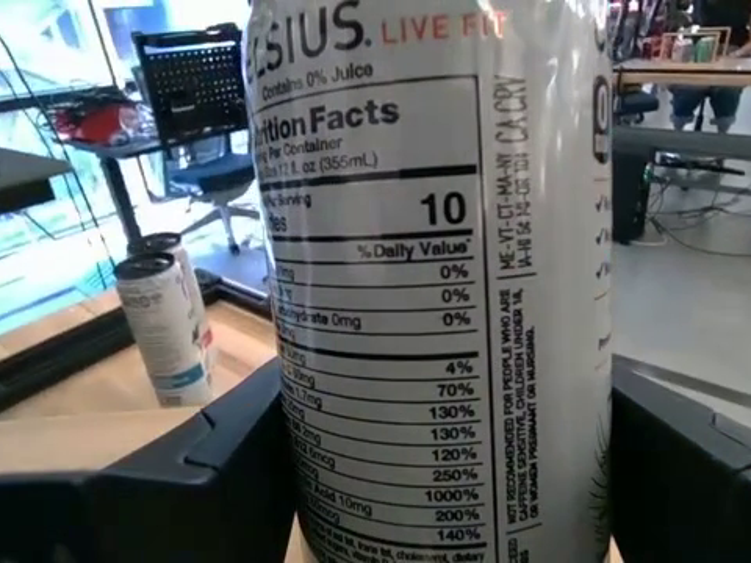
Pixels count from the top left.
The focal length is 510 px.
<question>Self-check: in my camera frame, up or down to aim at the upright white-labelled can at <432, 282>?</question>
<answer>up</answer>
<question>Looking at this photo, what's the depth of the upright white-labelled can at <432, 282>? A rough figure will do. Say it as you would aloud.</question>
<answer>six centimetres</answer>
